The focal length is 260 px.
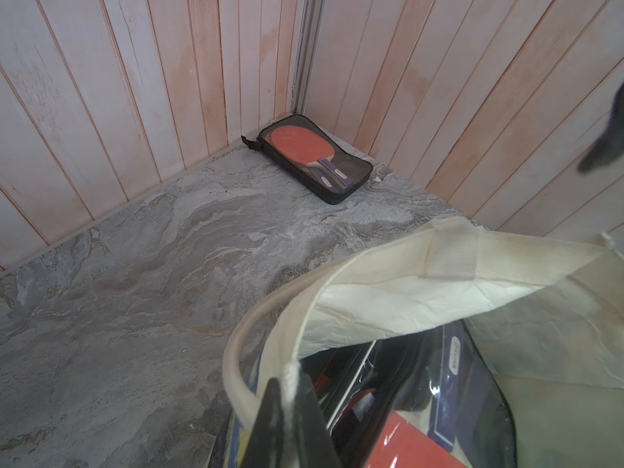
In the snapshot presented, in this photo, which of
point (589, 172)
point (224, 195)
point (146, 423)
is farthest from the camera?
point (589, 172)

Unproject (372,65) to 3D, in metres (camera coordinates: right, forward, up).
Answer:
(0.140, 0.646, 0.375)

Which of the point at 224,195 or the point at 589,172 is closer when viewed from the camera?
the point at 224,195

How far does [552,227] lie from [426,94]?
405 mm

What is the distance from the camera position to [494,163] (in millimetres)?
635

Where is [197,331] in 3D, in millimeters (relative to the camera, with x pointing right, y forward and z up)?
(-168, 364, -132)

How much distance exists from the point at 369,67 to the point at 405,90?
0.329 ft

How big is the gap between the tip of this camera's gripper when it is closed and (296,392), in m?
0.017

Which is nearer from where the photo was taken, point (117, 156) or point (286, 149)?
point (117, 156)

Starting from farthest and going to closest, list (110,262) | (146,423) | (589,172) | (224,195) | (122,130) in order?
(589,172)
(224,195)
(122,130)
(110,262)
(146,423)

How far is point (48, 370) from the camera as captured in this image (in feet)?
0.976

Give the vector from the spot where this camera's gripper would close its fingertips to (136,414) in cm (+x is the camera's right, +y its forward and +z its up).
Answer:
(-20.4, 20.1, -15.2)

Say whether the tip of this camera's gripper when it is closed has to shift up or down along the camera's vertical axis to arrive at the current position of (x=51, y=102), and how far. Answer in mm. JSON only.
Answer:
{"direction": "up", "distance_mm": 220}

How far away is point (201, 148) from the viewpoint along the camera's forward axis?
0.576 metres

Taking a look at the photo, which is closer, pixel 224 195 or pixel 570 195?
pixel 224 195

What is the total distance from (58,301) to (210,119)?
41.6 centimetres

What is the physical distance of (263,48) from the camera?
584 mm

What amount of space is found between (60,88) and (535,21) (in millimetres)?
748

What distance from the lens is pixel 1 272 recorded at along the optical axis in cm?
35.2

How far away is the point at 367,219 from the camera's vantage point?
0.576m

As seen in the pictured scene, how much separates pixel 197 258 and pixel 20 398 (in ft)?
0.848

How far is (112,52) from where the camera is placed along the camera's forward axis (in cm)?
35.8

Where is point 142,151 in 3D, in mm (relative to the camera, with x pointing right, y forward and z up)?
(-319, 466, 144)

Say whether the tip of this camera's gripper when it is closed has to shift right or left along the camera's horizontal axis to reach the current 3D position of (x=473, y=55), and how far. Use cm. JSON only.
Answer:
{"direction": "right", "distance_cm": 32.1}

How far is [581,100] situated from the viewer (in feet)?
1.676

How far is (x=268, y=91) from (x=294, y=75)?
104mm

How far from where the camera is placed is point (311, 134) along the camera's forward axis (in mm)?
675
